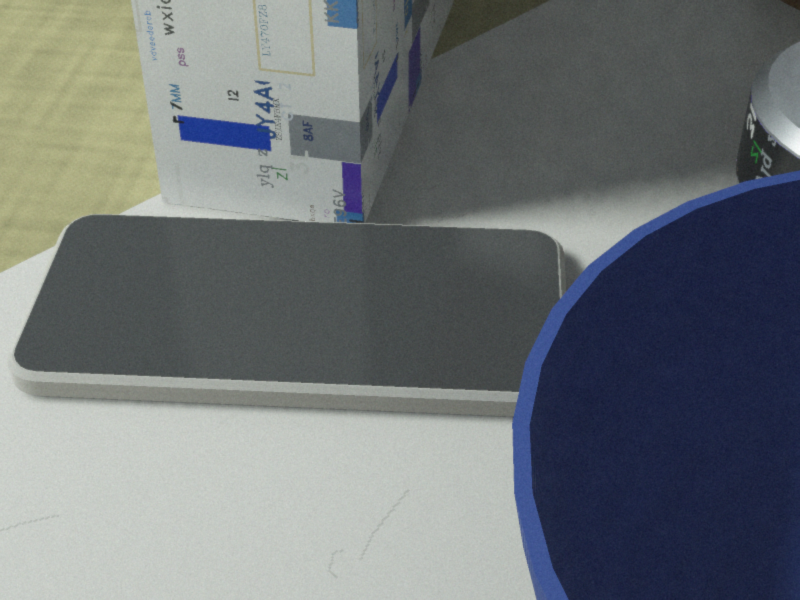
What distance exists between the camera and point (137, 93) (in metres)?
0.43

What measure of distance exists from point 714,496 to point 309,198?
149 mm

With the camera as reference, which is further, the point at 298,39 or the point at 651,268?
the point at 298,39

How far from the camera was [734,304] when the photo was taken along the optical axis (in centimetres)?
28.2

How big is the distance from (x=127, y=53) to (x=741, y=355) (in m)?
0.26

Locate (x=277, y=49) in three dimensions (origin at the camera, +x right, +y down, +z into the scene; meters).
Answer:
(-0.032, -0.066, 0.336)

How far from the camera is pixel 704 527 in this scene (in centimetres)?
27.2

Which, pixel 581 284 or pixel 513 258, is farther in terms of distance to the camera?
pixel 513 258

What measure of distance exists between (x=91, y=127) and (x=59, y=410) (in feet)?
0.42

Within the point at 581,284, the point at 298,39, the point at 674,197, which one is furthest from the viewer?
the point at 674,197

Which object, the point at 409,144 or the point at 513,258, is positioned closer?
the point at 513,258

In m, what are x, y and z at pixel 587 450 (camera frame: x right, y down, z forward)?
(0.037, 0.030, 0.254)

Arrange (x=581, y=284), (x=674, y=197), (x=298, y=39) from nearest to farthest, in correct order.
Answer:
(x=581, y=284) < (x=298, y=39) < (x=674, y=197)

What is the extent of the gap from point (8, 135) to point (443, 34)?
0.511 ft

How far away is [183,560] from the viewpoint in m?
0.28

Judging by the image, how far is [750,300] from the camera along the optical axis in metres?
0.28

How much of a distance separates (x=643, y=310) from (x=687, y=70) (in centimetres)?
19.5

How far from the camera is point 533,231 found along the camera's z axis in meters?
0.36

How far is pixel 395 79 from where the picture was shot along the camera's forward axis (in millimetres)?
386

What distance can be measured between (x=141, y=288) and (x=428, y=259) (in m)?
0.08

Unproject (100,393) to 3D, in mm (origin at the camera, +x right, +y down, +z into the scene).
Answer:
(-74, 23, 315)

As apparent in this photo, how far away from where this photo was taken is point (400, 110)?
15.79 inches

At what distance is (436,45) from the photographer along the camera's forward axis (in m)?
0.45
